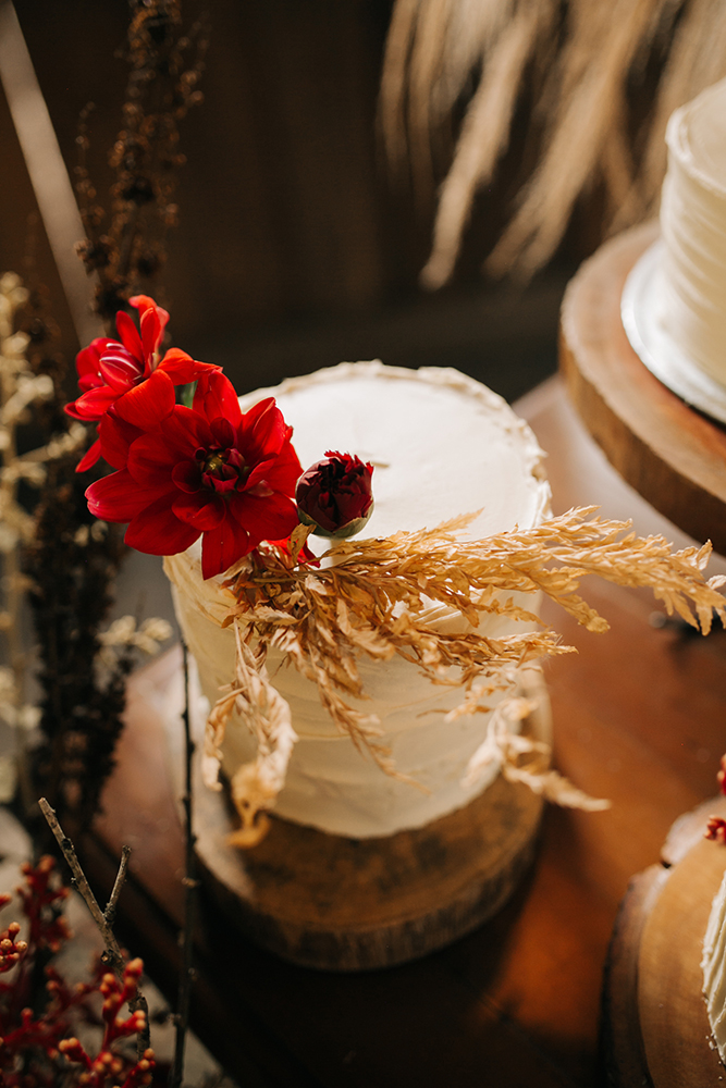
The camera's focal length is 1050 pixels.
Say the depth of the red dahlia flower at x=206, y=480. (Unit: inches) 14.0
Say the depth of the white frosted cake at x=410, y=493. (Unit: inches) 17.0
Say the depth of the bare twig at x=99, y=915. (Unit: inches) 13.1
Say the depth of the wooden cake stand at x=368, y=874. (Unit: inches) 19.7
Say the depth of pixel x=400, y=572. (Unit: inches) 14.3
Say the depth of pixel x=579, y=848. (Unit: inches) 21.7
